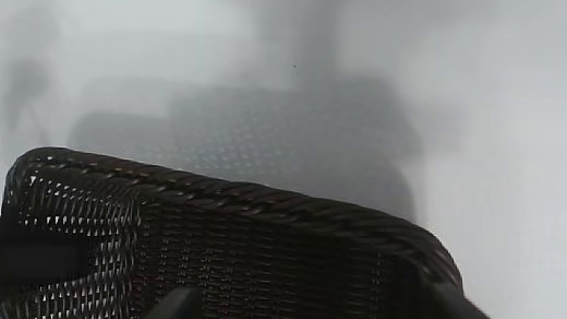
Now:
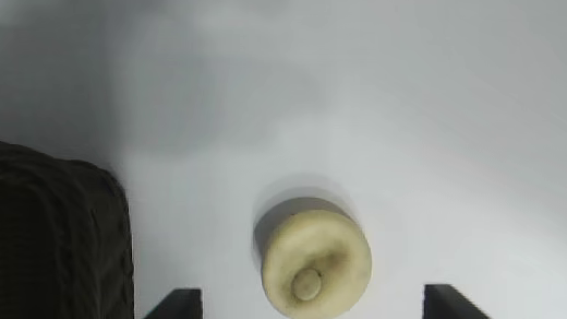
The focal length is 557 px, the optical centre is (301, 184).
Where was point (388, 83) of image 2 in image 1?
out of view
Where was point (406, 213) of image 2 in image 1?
out of view
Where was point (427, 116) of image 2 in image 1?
out of view
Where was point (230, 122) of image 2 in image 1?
[563, 216]
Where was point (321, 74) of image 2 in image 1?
out of view
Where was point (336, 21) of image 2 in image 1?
out of view
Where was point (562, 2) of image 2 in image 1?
out of view
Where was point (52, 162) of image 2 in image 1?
[433, 240]
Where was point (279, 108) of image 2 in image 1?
out of view
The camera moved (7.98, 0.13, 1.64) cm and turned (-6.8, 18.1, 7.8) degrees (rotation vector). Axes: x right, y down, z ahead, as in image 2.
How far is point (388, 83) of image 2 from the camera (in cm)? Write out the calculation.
Match in image 1: out of view, so can't triangulate
Estimated depth: about 30.5 cm
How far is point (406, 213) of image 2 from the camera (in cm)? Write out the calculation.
Match in image 1: out of view, so can't triangulate
Estimated depth: about 31.0 cm
